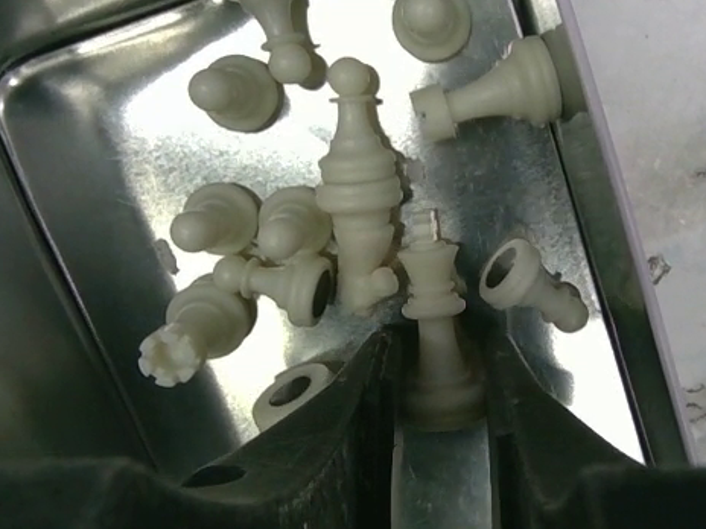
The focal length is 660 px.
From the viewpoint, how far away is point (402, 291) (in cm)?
14.8

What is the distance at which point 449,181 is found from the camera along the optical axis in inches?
5.64

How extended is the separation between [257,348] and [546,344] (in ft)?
0.220

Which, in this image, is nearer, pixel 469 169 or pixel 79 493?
pixel 79 493

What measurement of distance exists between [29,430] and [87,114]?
0.215 ft

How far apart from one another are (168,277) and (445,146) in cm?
6.9

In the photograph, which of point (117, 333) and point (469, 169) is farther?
point (117, 333)

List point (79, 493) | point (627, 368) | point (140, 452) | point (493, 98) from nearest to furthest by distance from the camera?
point (79, 493) < point (493, 98) < point (627, 368) < point (140, 452)

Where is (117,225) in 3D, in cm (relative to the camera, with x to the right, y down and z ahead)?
(-5.1, -0.9, 15.7)

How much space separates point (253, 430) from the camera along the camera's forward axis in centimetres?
16.4

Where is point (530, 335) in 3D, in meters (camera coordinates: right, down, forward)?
(0.041, 0.016, 0.148)

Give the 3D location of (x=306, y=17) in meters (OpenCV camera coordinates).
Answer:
(-0.009, -0.051, 0.139)

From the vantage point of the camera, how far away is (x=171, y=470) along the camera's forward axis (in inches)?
6.67

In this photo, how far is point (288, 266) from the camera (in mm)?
145

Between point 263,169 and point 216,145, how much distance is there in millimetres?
11

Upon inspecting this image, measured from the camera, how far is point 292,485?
68 millimetres

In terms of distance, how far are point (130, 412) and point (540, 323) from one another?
0.099m

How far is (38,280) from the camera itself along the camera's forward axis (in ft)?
0.504

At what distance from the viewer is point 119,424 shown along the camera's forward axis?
0.537 feet

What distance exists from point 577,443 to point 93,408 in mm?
116

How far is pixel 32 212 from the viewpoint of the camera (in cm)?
15.8

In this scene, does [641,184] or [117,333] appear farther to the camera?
[117,333]

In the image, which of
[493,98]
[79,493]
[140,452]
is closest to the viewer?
[79,493]
